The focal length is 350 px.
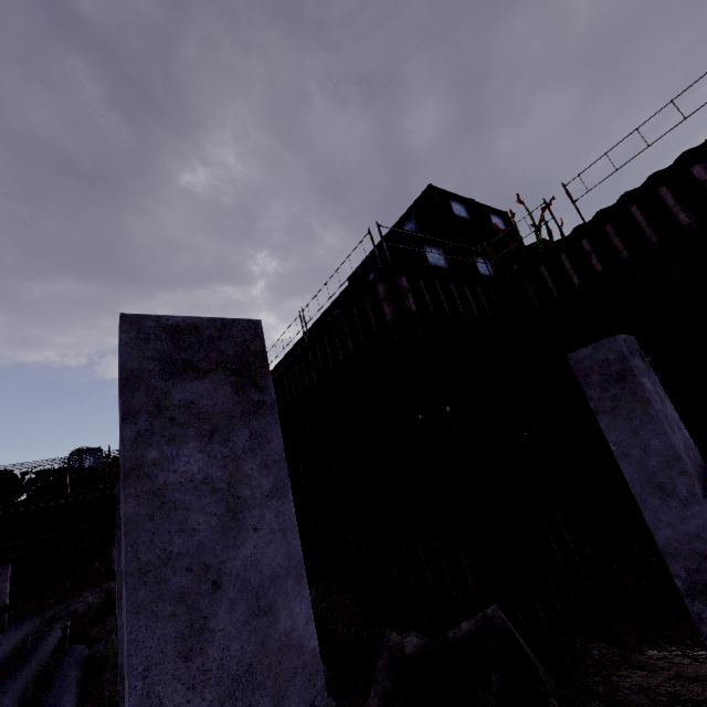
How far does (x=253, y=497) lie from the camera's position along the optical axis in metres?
1.44

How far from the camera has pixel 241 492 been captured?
1421 millimetres

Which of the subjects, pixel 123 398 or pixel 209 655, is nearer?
pixel 209 655

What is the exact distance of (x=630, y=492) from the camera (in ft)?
23.7

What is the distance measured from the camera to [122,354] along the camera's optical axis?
55.3 inches

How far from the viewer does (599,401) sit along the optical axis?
14.5 feet

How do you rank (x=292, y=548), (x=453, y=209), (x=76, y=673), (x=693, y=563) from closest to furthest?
1. (x=292, y=548)
2. (x=693, y=563)
3. (x=76, y=673)
4. (x=453, y=209)

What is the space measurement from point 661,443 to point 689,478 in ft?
1.32

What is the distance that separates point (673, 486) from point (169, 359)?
5075 millimetres

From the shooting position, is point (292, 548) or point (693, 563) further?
point (693, 563)

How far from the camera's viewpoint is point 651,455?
4004 mm

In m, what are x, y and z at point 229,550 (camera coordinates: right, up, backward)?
(-0.46, -0.73, -1.32)

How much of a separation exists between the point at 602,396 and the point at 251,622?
4689mm

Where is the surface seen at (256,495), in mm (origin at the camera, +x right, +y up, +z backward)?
(-395, -580, -1445)

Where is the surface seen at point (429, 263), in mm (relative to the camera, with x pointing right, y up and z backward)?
(2303, 2740, -10758)

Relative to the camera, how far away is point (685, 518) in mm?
3771

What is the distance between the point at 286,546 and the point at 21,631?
1574 centimetres

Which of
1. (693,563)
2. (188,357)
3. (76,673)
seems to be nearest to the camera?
(188,357)

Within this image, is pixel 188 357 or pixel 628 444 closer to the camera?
pixel 188 357

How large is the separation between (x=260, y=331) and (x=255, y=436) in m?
0.53

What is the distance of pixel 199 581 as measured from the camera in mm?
1233

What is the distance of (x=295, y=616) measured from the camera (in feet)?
4.39

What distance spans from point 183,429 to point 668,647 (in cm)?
813
